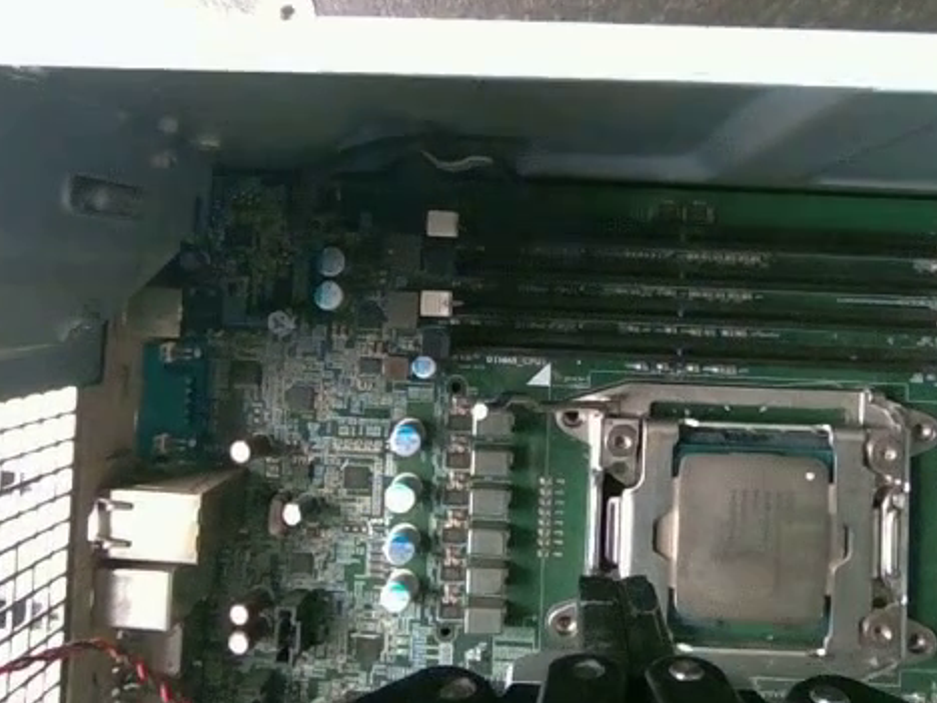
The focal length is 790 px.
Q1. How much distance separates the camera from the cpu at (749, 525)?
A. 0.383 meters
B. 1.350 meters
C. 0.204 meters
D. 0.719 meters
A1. C. 0.204 meters

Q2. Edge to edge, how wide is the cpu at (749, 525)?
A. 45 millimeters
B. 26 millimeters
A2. A. 45 millimeters

